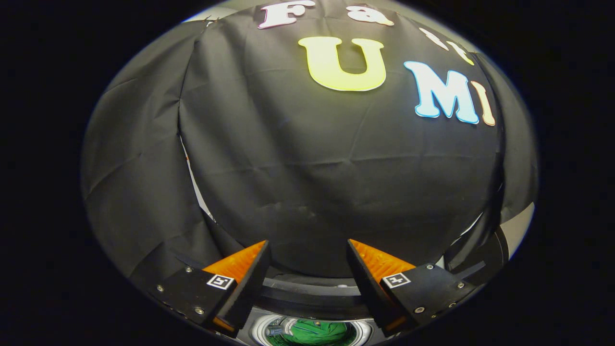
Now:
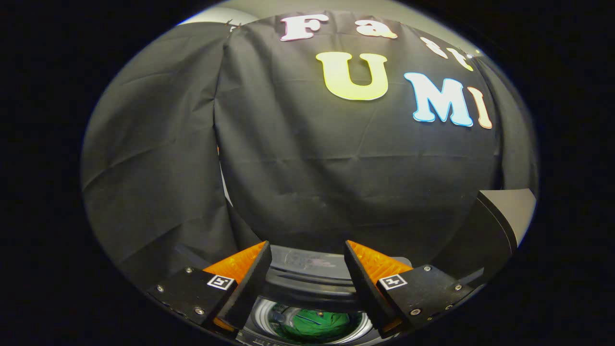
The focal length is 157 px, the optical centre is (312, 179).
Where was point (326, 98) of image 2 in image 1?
[310, 90]
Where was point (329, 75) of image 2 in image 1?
[314, 62]
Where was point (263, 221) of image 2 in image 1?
[247, 234]
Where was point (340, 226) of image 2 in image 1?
[333, 235]
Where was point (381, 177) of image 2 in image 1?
[378, 182]
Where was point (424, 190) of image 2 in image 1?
[424, 194]
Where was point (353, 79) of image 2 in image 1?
[343, 66]
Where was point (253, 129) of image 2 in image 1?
[224, 132]
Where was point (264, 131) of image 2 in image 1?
[236, 134]
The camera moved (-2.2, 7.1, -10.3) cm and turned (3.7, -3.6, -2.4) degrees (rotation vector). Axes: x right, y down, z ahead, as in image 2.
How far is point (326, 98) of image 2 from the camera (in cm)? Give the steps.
In image 1: (310, 90)
Lens distortion: too large to triangulate
Estimated depth ≈ 56.4 cm
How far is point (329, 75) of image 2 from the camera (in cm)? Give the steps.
In image 1: (314, 62)
Lens distortion: too large to triangulate
Estimated depth ≈ 53.0 cm
